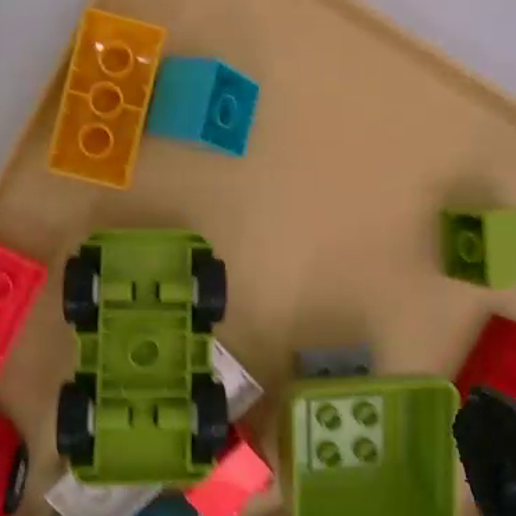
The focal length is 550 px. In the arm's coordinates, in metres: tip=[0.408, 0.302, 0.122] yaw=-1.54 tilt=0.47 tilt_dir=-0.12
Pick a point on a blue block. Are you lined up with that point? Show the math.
Blue block: pixel (203, 102)
Spot straight below the gripper: (172, 312)
Gap right in the image ~ 0.012 m
Gap up in the image ~ 0.080 m
Image right, in the arm's axes = (cos(yaw), sin(yaw)) = (cos(-1.54), sin(-1.54)) = (0.031, -1.000)
Image up, in the arm's axes = (-sin(yaw), cos(yaw)) = (1.000, 0.031)
Move = gap right * image right + gap up * image up = 0.012 * (0.031, -1.000) + 0.080 * (1.000, 0.031) = (0.080, -0.010) m
New position = tip + move = (0.408, 0.302) + (0.080, -0.010) = (0.488, 0.292) m
Length of the move = sqrt(0.080**2 + (-0.010)**2) = 0.081 m
Lined up (within 0.02 m)? 0.081 >= 0.02, so no
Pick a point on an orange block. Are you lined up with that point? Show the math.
Orange block: pixel (95, 141)
Spot straight below the gripper: (172, 312)
Gap right in the image ~ -0.030 m
Gap up in the image ~ 0.067 m
Image right, in the arm's axes = (cos(yaw), sin(yaw)) = (cos(-1.54), sin(-1.54)) = (0.031, -1.000)
Image up, in the arm's axes = (-sin(yaw), cos(yaw)) = (1.000, 0.031)
Move = gap right * image right + gap up * image up = -0.030 * (0.031, -1.000) + 0.067 * (1.000, 0.031) = (0.066, 0.032) m
New position = tip + move = (0.408, 0.302) + (0.066, 0.032) = (0.474, 0.334) m
Length of the move = sqrt(0.066**2 + 0.032**2) = 0.073 m
Lined up (within 0.02 m)? 0.073 >= 0.02, so no
